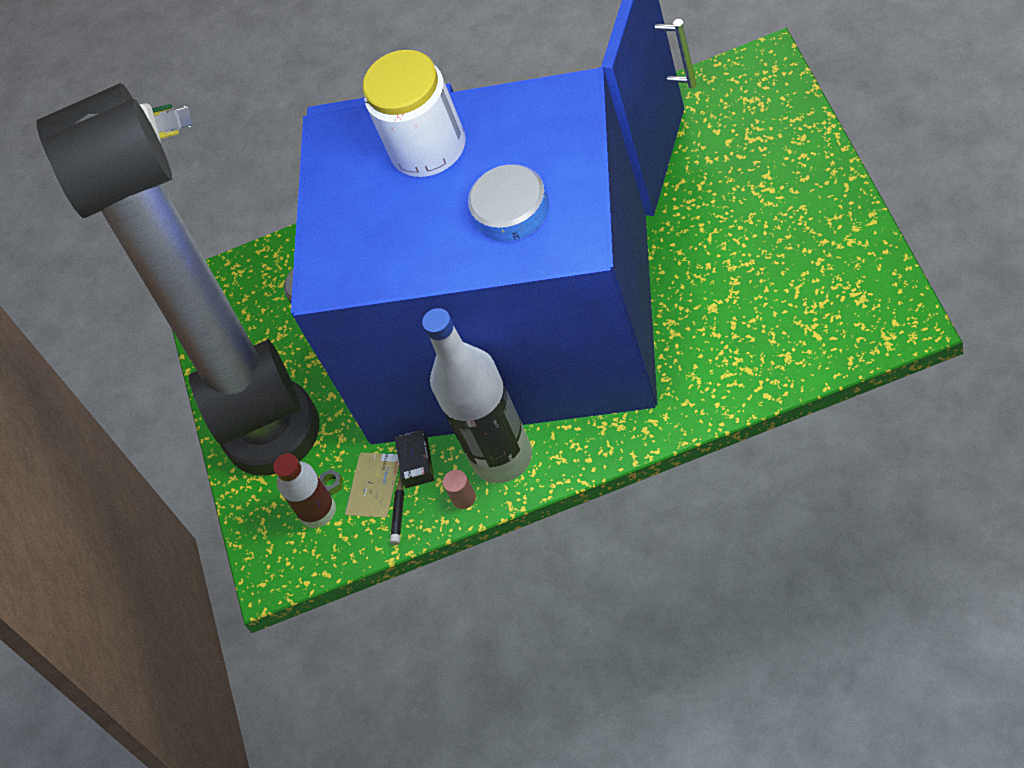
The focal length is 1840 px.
- For this image, determine the depth of the cylinder located at (459, 489).
- In camera coordinates, the cylinder located at (459, 489) has a depth of 215 cm.
- For this image, determine the depth of the nut located at (330, 476).
- In camera coordinates, the nut located at (330, 476) has a depth of 225 cm.
- For this image, determine the depth of the jar located at (413, 113).
- In camera coordinates, the jar located at (413, 113) has a depth of 200 cm.
- For this image, determine the depth of the can located at (508, 202).
- In camera coordinates, the can located at (508, 202) has a depth of 200 cm.
- For this image, determine the depth of the surface at (218, 424).
- In camera coordinates, the surface at (218, 424) has a depth of 219 cm.
- For this image, determine the depth of the surface at (274, 362).
- In camera coordinates, the surface at (274, 362) has a depth of 219 cm.
